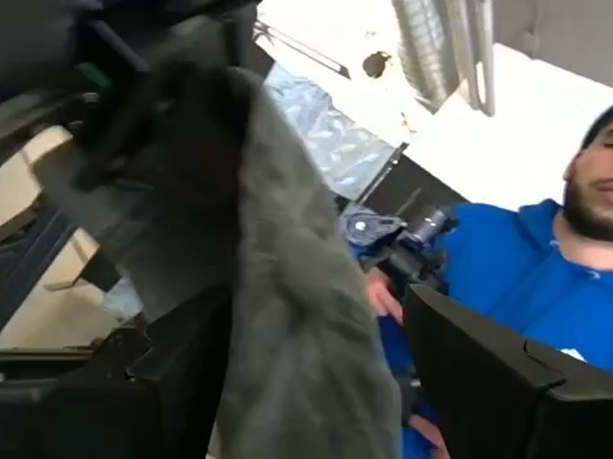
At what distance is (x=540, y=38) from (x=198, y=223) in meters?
3.670

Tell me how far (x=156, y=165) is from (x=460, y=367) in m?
0.101

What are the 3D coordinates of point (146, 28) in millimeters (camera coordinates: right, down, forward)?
(-43, -53, 108)

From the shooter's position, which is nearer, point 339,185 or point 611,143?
point 611,143

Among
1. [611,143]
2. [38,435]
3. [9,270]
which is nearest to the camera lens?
[38,435]

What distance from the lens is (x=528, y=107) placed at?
311.9 cm

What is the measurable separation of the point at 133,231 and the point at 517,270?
75.6 cm

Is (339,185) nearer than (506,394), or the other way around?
(506,394)

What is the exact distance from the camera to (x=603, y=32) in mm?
2699

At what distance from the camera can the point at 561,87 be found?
308.3cm

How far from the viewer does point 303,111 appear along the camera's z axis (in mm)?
2348

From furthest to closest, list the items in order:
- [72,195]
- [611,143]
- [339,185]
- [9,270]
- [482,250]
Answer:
[339,185], [482,250], [611,143], [9,270], [72,195]

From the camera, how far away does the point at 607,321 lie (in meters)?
0.686

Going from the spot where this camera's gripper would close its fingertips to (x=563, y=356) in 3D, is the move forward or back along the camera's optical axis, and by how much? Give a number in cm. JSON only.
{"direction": "back", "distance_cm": 4.1}

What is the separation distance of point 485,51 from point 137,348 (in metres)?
3.180

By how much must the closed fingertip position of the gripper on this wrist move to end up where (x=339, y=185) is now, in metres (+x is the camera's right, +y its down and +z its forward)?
(0.169, -0.260, 2.161)

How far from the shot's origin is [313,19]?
13.775ft

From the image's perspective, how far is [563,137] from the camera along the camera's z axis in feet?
9.741

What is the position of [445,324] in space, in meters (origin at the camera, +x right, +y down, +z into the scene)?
(0.028, 0.019, 0.084)

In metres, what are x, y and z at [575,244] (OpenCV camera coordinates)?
(0.458, 0.025, 0.718)

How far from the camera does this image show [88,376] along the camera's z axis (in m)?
0.060

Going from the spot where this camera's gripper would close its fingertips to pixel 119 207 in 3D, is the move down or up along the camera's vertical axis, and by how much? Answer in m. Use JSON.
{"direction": "up", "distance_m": 0.027}

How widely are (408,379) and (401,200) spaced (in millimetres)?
1534

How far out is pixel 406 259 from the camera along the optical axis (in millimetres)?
666

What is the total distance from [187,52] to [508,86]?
3.634 metres

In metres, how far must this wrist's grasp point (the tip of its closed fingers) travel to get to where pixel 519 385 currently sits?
0.054

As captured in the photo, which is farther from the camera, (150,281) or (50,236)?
(50,236)
